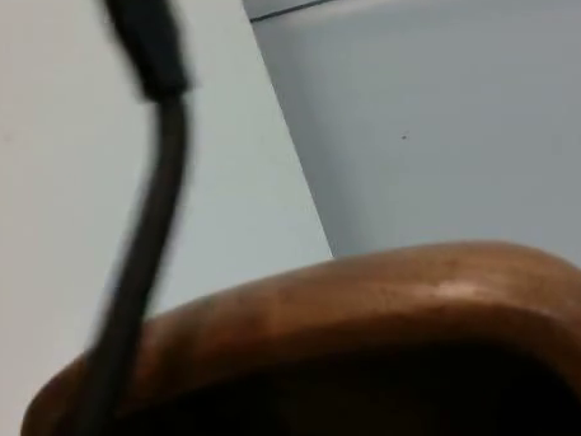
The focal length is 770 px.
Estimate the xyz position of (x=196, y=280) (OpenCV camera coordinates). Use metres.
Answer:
(-0.061, 0.041, 0.504)

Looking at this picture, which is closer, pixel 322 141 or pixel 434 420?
pixel 434 420

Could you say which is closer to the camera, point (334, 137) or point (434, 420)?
point (434, 420)

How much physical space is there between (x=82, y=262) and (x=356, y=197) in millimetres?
266

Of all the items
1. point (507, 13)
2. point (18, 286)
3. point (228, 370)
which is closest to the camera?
point (228, 370)

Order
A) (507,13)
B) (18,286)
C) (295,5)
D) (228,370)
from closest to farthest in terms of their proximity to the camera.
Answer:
(228,370) → (18,286) → (507,13) → (295,5)

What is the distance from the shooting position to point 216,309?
0.101 m

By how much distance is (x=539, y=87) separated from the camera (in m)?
0.509

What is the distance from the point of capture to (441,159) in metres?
0.573

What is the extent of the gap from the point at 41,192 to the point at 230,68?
7.42 inches

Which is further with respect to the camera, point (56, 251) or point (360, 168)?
point (360, 168)

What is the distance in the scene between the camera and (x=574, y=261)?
557 millimetres

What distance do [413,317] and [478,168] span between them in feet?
1.592

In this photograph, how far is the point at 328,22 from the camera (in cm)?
56.5

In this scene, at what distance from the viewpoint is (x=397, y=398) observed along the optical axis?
112 mm

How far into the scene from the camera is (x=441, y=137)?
1.851 ft

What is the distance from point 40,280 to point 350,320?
0.343m

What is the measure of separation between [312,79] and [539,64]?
6.79 inches

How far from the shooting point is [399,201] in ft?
2.003

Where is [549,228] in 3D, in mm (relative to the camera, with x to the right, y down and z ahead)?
(185, 7, 555)

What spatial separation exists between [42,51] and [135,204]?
0.101m

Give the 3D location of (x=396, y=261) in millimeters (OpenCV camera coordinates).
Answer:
(14, 6, 99)

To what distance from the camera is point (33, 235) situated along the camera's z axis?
1.332 ft
